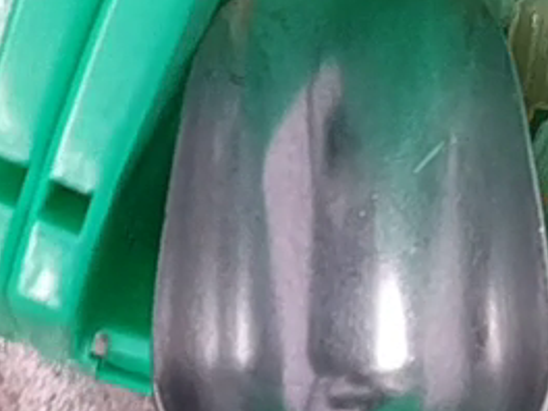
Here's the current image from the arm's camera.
From the lens, the spot at (77,380) is about 18.8 cm away.
The distance from the camera to the spot at (399,138) comes out to 10.7 cm.
The depth of the spot at (129,144) is 9.4 cm.
From the lens, the spot at (127,127) is about 9.3 cm away.
